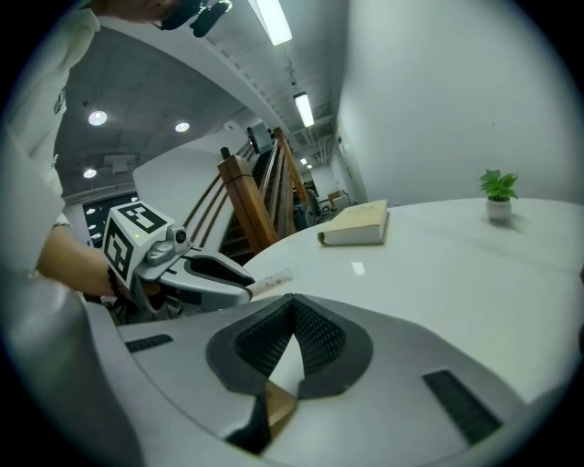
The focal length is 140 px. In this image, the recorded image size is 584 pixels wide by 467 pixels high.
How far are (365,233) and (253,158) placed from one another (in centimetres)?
503.8

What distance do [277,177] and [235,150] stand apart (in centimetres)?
312.2

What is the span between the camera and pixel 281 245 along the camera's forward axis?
523mm

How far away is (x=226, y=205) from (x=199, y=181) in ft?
2.382

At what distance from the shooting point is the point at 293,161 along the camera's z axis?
8.929 ft

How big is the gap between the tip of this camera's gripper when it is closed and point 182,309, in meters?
0.122

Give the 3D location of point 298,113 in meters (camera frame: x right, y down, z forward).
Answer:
(0.112, -2.558, 2.551)

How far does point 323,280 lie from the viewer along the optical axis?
0.789 feet

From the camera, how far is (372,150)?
1539 mm

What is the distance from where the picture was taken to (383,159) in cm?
133.7

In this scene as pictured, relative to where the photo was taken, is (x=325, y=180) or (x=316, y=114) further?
(x=325, y=180)

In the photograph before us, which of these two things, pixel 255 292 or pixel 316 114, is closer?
pixel 255 292

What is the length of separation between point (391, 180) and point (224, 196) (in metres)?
2.937

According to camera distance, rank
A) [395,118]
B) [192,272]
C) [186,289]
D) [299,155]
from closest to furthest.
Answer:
[186,289] → [192,272] → [395,118] → [299,155]

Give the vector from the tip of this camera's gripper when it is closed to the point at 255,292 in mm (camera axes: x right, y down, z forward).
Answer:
(-39, 23, 45)

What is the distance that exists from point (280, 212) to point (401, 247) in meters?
1.392

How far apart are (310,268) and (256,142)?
576.9 cm

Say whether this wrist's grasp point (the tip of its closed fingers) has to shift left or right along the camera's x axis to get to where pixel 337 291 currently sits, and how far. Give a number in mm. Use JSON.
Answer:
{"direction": "right", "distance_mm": 76}

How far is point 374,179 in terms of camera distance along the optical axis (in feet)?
6.104

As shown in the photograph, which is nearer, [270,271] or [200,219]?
[270,271]

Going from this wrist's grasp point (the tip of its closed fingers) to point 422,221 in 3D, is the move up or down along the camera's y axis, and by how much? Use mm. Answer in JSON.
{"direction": "up", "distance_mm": 71}

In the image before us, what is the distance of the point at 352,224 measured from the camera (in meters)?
0.312

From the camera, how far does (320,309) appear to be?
81 millimetres

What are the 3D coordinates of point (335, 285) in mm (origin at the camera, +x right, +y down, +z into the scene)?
(69, 96, 215)

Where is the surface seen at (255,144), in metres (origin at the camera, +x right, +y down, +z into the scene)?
(-1.461, -3.158, 4.637)

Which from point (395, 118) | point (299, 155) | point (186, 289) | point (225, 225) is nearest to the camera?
point (186, 289)

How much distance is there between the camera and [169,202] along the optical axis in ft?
5.161
